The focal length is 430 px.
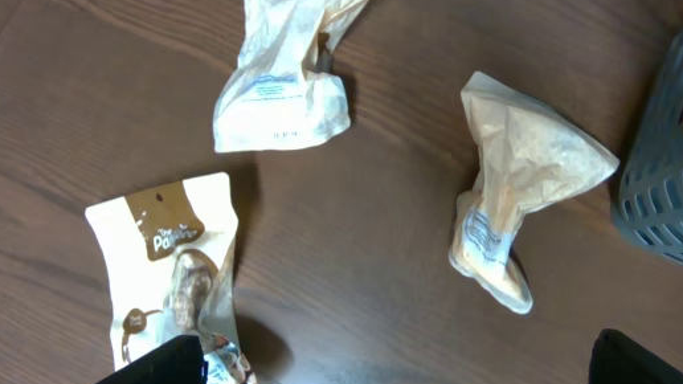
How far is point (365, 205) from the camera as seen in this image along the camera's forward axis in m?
0.408

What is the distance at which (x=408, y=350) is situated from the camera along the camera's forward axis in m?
0.375

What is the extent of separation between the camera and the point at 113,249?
0.410 meters

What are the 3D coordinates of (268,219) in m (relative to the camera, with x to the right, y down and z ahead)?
(-0.069, 0.026, 0.414)

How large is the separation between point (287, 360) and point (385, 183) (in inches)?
7.30

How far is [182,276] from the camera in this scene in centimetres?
37.1

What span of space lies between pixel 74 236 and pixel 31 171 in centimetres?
8.5

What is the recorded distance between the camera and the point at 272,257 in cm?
40.6

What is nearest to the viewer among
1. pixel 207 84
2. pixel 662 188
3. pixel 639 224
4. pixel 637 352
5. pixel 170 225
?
pixel 637 352

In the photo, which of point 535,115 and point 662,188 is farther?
point 535,115

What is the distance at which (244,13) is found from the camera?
1.529ft

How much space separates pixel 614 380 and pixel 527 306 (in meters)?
0.297

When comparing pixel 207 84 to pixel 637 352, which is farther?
pixel 207 84

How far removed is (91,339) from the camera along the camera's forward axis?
0.405 meters

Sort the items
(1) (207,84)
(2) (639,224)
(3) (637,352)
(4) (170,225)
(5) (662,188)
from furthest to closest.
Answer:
(1) (207,84) → (4) (170,225) → (2) (639,224) → (5) (662,188) → (3) (637,352)

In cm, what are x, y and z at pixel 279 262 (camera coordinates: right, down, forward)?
(-5.7, 6.6, 40.4)

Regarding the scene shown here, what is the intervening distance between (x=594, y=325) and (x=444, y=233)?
0.156 meters

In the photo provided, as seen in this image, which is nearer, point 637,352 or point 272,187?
point 637,352

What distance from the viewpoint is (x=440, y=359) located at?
1.216ft

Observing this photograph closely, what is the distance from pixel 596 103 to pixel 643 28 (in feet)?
0.325

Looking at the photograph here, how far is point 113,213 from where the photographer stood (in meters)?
0.408

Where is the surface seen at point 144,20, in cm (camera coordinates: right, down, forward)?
(-20.8, -18.2, 47.6)

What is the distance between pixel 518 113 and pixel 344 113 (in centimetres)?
15.2
